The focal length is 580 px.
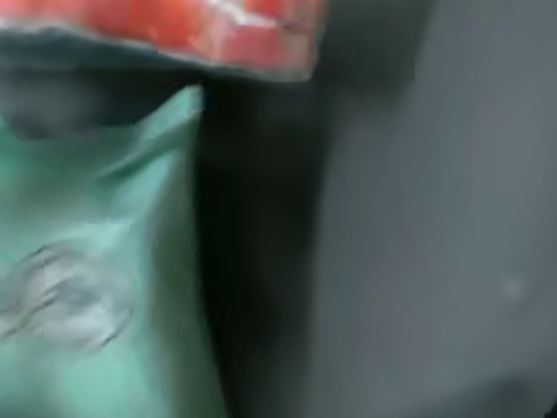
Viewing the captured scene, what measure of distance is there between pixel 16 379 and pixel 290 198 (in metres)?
0.05

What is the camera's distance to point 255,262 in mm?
104

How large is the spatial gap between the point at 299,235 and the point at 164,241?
0.101 ft

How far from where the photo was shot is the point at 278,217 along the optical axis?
0.10 meters

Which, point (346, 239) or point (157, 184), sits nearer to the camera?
point (157, 184)

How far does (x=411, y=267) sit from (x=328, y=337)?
20mm

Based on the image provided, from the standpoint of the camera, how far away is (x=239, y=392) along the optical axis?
113 mm

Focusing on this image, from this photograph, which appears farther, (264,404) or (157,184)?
(264,404)

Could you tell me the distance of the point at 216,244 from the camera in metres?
0.10

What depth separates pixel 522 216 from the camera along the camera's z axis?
0.319 feet

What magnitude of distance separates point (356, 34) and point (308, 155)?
0.02 m

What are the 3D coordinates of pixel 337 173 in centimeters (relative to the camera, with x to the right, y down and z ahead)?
(1.0, -0.6, 9.8)

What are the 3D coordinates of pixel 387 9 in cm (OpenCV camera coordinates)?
(1.6, -3.0, 8.9)

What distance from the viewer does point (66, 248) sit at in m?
0.07

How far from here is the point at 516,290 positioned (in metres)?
0.10

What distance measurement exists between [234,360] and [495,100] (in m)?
0.07

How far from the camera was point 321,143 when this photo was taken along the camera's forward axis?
3.79 inches

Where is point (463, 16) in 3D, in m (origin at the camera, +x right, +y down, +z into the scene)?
(0.027, -0.028, 0.088)

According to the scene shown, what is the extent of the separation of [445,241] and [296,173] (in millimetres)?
28

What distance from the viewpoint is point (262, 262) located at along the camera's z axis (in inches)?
4.10
